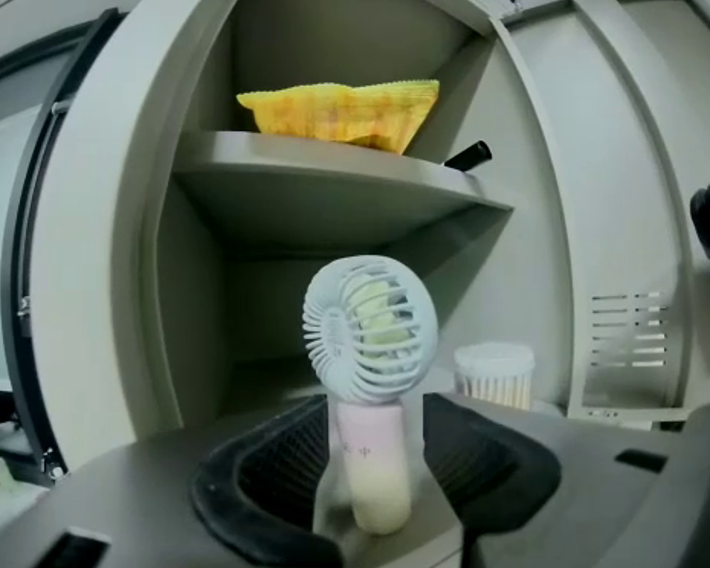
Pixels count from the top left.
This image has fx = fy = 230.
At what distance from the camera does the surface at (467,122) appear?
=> Around 9.2 in.
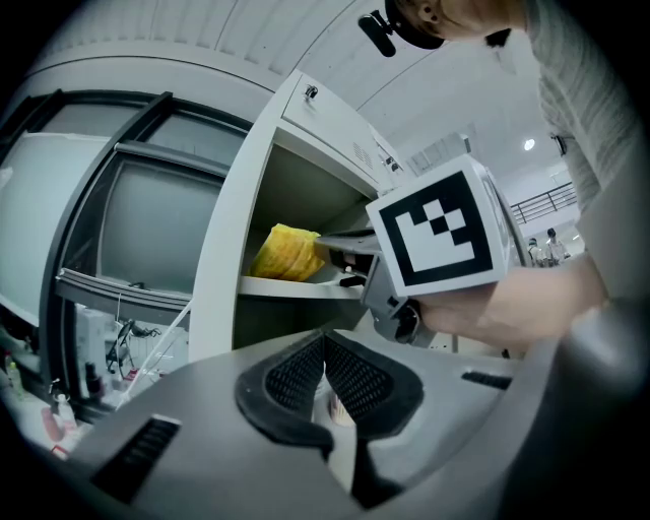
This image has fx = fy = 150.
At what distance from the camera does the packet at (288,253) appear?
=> Around 7.2 in.
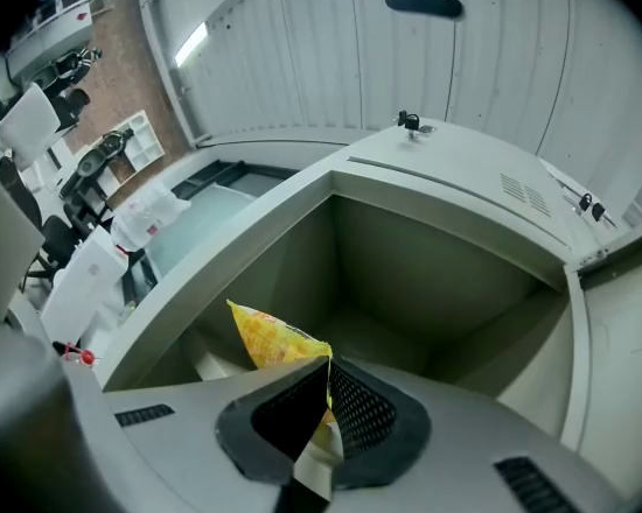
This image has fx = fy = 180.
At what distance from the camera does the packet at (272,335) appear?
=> Around 4.5 in.
